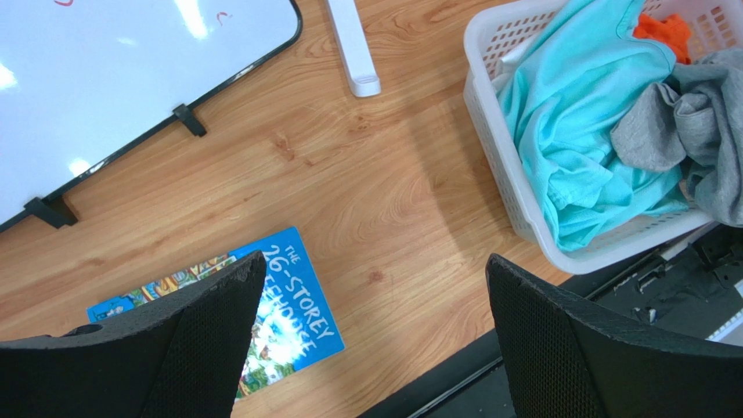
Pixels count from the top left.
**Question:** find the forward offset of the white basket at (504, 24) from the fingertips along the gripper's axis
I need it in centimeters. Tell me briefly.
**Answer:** 30.9 cm or so.

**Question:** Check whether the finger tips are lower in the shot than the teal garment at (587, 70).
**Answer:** Yes.

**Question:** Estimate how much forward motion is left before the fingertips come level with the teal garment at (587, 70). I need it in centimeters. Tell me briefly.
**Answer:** Still 25.4 cm.

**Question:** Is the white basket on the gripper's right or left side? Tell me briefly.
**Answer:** Right, I think.

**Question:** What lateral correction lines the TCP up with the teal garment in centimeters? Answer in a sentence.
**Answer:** I'd say 20.0 cm right.

